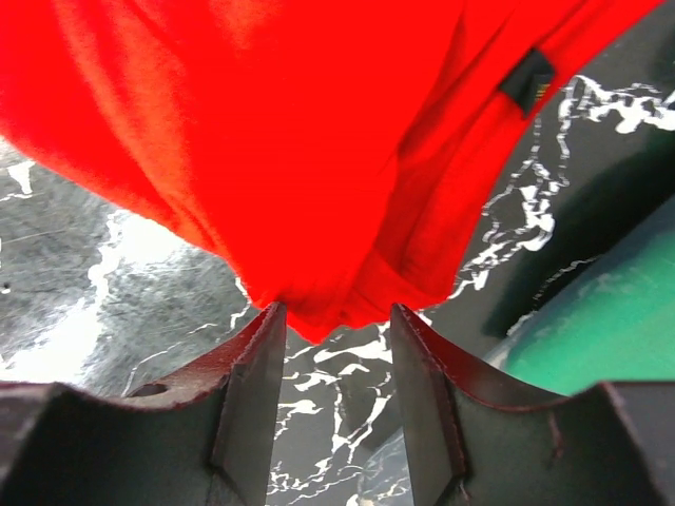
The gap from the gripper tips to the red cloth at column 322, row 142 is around 59mm.
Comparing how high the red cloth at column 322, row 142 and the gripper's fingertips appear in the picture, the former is higher.
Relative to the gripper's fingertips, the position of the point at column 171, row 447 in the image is lower.
